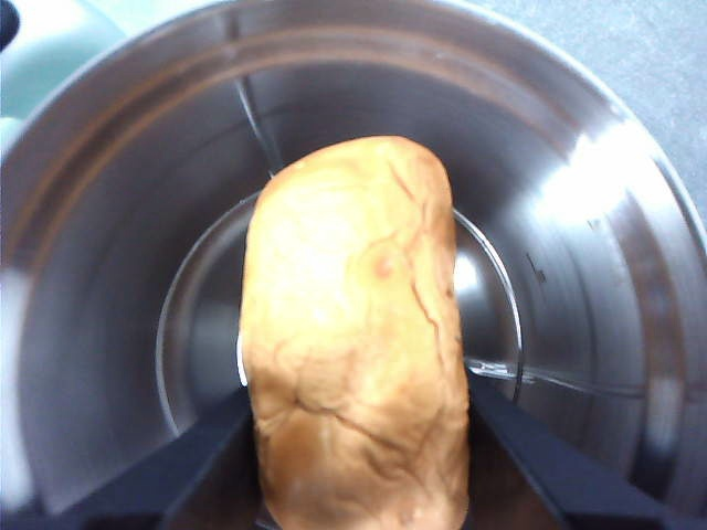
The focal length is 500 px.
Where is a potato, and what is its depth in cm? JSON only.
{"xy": [354, 332], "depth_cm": 8.8}
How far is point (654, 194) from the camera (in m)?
0.113
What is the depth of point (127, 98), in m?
0.107
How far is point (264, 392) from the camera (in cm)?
9.1
